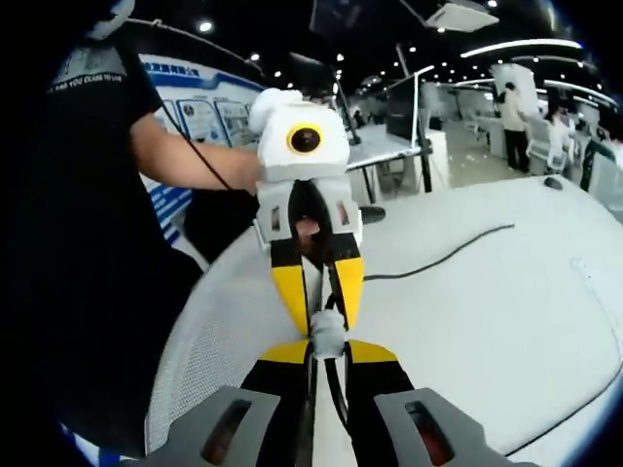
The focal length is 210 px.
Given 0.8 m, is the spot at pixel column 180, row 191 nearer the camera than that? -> no
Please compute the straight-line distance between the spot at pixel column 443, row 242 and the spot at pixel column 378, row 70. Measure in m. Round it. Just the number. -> 5.1
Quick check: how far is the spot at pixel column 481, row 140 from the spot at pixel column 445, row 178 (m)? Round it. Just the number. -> 2.8
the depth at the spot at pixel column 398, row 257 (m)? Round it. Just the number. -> 0.4
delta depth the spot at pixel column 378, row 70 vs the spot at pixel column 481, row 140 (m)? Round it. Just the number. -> 0.5
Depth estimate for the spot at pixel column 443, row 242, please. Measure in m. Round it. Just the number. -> 0.4
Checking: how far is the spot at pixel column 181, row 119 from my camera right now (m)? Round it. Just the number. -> 1.2
